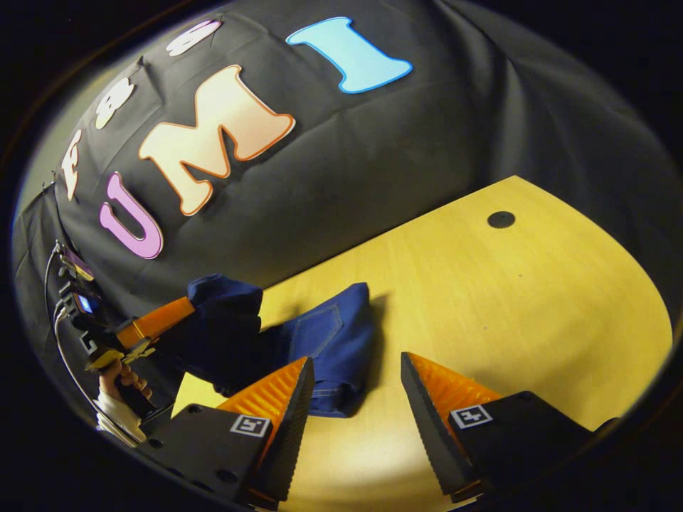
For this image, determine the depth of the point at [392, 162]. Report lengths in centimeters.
That's 45.7 centimeters.
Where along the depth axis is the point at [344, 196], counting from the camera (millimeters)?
It's about 502 millimeters away.
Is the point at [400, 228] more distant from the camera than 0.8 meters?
no
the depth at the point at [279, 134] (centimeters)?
41.6 centimeters, roughly.
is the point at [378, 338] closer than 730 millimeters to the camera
yes
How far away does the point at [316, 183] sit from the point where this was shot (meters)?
I'd estimate 0.483 meters.
